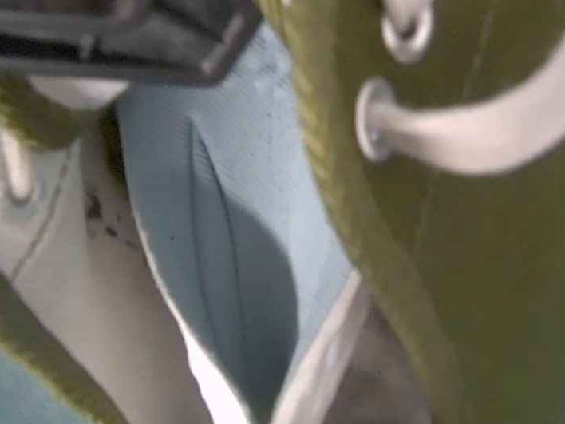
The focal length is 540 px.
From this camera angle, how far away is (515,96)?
64 millimetres

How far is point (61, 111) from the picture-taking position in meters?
0.081

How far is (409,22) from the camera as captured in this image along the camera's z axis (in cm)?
6.6

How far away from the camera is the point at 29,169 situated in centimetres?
8.3

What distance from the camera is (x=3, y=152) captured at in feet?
0.255
